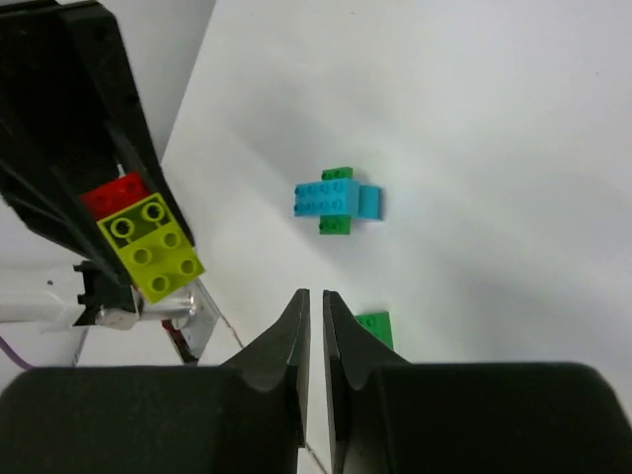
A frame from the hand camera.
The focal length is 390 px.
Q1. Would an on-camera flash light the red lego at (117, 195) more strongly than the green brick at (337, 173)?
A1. Yes.

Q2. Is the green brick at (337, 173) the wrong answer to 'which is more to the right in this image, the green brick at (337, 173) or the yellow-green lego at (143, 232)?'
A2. No.

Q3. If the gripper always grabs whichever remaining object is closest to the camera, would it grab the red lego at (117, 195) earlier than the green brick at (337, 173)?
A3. Yes.

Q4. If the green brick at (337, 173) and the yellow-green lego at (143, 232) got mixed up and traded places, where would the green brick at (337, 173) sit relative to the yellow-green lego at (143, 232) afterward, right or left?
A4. Left.

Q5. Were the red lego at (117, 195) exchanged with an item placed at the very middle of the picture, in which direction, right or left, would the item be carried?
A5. Left.

